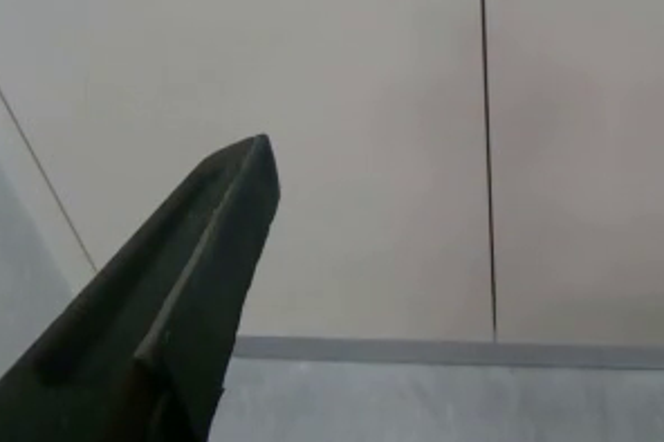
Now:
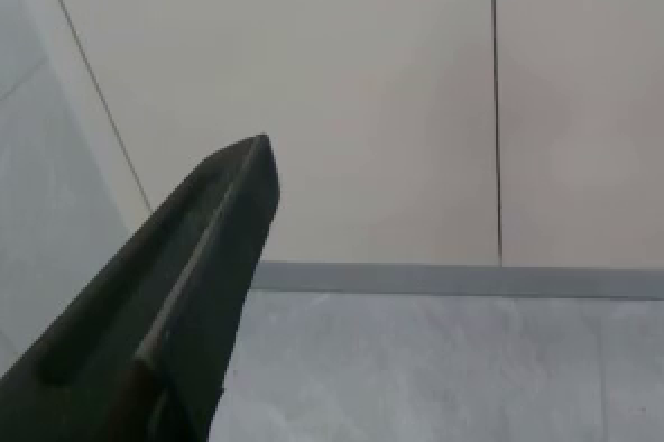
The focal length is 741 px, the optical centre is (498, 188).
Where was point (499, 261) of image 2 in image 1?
[492, 335]
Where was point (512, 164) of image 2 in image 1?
[507, 240]
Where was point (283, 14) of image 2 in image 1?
[241, 79]
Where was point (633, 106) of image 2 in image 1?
[646, 179]
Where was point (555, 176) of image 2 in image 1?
[556, 251]
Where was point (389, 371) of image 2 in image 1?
out of view
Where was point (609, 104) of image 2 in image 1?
[617, 176]
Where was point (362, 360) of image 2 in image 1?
out of view
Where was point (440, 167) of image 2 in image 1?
[426, 242]
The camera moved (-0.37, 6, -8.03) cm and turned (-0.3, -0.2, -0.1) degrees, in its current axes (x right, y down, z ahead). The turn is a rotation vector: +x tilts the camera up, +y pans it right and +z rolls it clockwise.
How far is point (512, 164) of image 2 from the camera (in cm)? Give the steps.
Same point in image 1: (507, 240)
Lens distortion: small
Without the rotation = (507, 240) rotated by (0.3, 0.2, 0.1) degrees = (509, 236)
Shift in y = 236 − 164 = 72 px
Pixels from centre = 236 − 188 = 48 px
Depth = (focal length × move down − pixels from centre × move ahead) / shift = (741 × 6 − 48 × (-8.03)) / 72 = (4446 − (-385.44)) / 72 = 4831.44 / 72 = 67.1 cm
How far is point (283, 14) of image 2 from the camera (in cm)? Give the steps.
Same point in image 1: (241, 79)
Lens distortion: small
Without the rotation = (241, 79) rotated by (0.3, 0.2, 0.1) degrees = (244, 75)
Shift in y = 75 − 14 = 61 px
Pixels from centre = 75 − 188 = -113 px
Depth = (focal length × move down − pixels from centre × move ahead) / shift = (741 × 6 − (-113) × (-8.03)) / 61 = (4446 − 907.39) / 61 = 3538.61 / 61 = 58.0 cm
